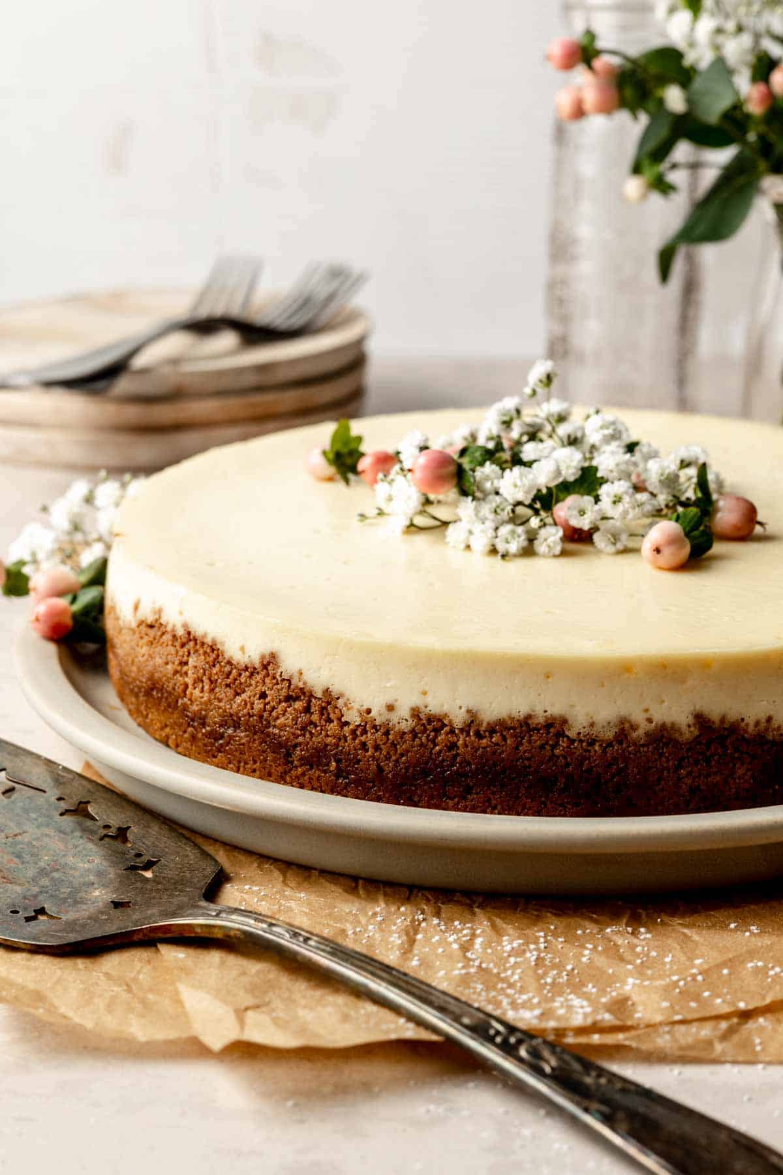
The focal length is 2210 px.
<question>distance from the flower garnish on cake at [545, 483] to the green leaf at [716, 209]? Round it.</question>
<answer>23 cm</answer>
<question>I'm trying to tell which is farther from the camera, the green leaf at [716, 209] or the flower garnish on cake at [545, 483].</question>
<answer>the green leaf</answer>
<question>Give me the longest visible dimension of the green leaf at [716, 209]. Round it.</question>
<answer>6 cm</answer>
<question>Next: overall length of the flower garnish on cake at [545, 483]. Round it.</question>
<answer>14 cm</answer>
